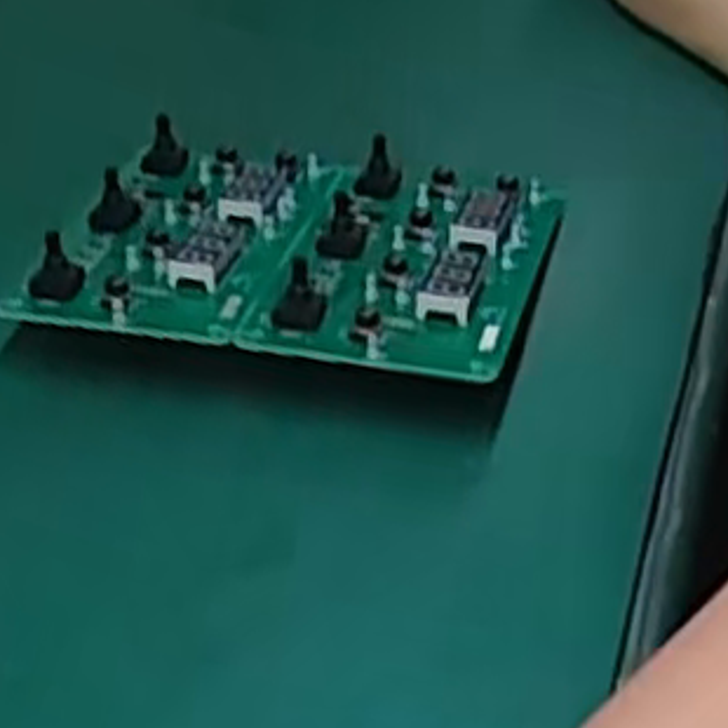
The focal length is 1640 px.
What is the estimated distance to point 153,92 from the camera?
1325 mm

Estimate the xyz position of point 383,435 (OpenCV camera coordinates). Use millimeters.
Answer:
(7, 26, 609)

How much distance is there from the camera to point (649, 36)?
84.8cm

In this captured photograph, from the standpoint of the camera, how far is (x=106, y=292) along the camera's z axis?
64.6 cm

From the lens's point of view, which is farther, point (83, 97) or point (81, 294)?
point (83, 97)

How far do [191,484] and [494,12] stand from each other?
2.110 ft

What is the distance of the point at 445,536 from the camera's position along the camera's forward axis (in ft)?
1.92

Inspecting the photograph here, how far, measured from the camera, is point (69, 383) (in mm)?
633

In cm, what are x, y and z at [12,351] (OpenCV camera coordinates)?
(-14.0, -0.5, 64.9)

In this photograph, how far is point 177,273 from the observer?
65.2cm

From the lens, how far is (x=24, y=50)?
136.5 cm

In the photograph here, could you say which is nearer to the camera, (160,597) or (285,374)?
(160,597)

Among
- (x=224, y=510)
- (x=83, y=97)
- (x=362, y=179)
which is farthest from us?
(x=83, y=97)

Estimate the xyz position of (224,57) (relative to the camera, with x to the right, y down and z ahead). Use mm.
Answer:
(-109, -238, 1267)

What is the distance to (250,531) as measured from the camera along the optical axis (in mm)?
584

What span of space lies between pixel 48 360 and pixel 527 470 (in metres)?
0.19

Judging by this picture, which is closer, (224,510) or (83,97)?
(224,510)

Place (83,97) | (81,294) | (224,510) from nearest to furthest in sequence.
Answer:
(224,510) → (81,294) → (83,97)

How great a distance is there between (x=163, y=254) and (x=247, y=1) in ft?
1.97

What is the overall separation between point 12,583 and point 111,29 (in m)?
0.81

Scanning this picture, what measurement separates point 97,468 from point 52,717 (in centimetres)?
11.1

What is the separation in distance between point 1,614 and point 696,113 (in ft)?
1.39

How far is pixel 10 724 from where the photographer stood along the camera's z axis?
1.684 ft
